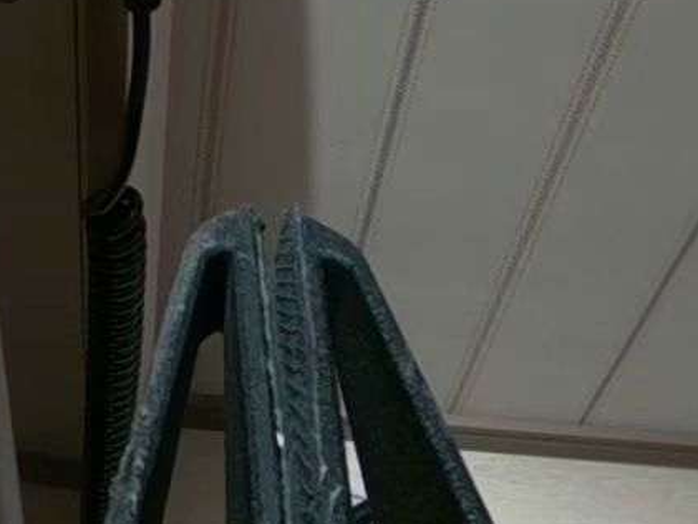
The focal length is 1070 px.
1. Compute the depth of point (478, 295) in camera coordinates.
87.2 cm.
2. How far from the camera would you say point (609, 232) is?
81.6 cm.
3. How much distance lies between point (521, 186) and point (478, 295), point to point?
11.8 cm.
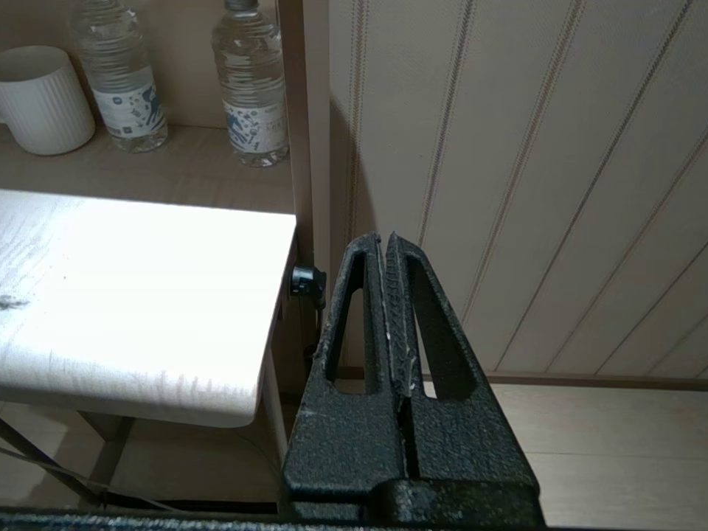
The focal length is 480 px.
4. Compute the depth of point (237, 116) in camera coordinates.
50.4 cm.
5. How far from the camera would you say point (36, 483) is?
99.2 cm.
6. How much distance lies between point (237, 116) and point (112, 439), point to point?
88.5 cm.
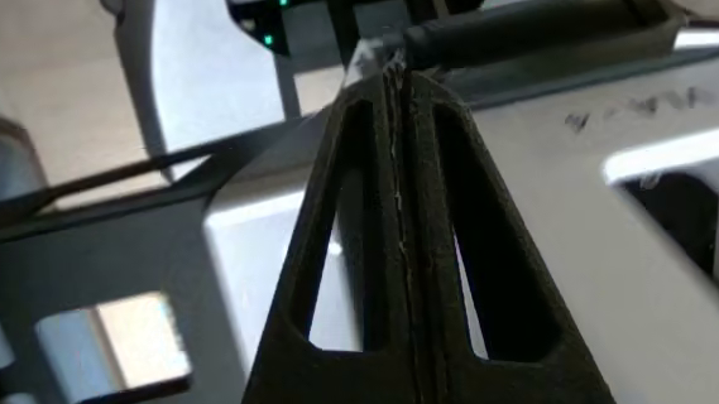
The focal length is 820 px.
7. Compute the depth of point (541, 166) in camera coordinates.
30.7 cm.
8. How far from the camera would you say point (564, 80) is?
35.2 cm.
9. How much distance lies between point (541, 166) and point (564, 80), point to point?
6.3 cm.
